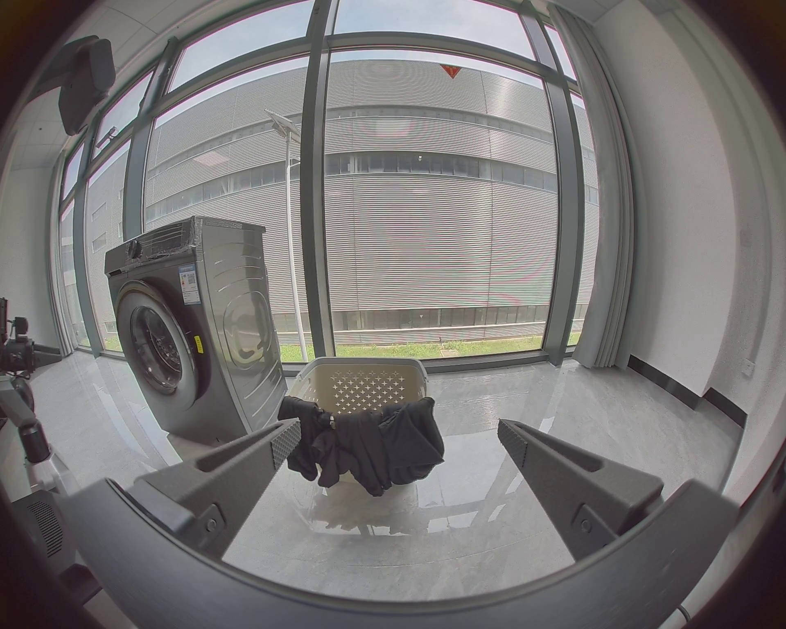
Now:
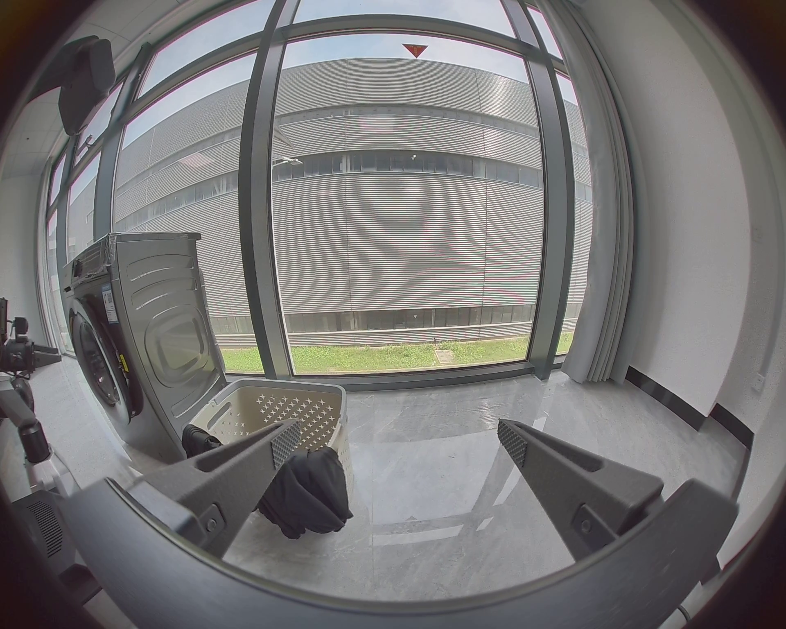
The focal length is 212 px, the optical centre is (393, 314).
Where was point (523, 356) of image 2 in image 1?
[538, 346]
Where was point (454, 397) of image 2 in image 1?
[483, 379]
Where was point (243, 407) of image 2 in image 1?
[318, 384]
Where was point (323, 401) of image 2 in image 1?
[397, 373]
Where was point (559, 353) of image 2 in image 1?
[569, 344]
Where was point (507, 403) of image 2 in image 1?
[527, 385]
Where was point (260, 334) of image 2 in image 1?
[315, 323]
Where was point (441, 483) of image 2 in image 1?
[487, 444]
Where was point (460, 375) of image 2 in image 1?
[486, 361]
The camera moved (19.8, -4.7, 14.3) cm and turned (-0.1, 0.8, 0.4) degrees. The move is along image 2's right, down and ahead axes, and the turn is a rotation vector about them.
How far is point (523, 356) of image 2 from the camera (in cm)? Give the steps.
Same point in image 1: (538, 346)
Lens distortion: too large to triangulate
Depth by eye ≈ 118.2 cm
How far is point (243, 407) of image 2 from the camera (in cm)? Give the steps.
Same point in image 1: (318, 384)
Lens distortion: too large to triangulate
Depth by eye ≈ 53.7 cm
